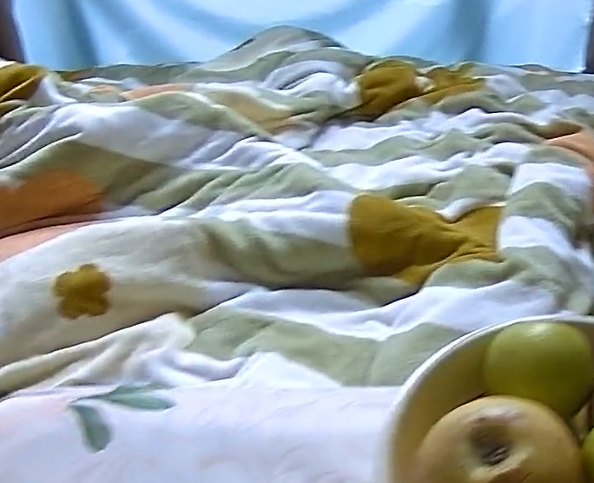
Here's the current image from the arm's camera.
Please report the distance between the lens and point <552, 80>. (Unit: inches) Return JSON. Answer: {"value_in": 44.5}
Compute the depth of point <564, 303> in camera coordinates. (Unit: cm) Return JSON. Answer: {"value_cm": 57.4}
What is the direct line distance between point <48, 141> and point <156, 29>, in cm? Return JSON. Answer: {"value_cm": 71.5}
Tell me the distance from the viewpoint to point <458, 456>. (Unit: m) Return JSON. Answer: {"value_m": 0.224}
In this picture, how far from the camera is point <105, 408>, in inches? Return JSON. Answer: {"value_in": 13.5}
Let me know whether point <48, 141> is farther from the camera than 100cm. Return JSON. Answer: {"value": false}
